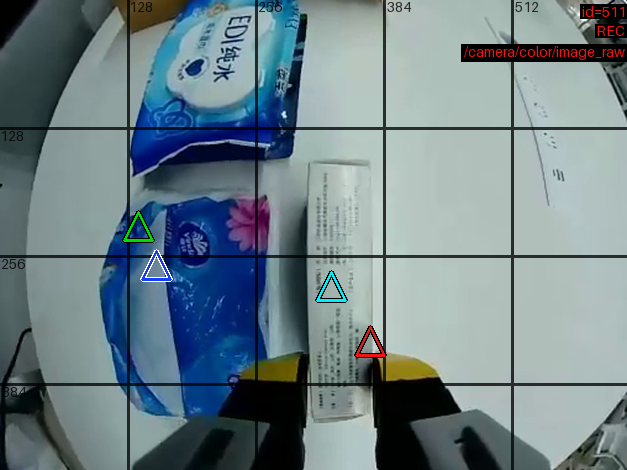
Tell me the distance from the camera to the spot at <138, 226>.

4.8 inches

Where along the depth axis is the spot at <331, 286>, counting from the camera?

4.1 inches

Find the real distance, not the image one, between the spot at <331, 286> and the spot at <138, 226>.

4.3 inches

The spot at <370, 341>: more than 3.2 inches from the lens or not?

yes

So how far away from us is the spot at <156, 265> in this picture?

4.2 inches

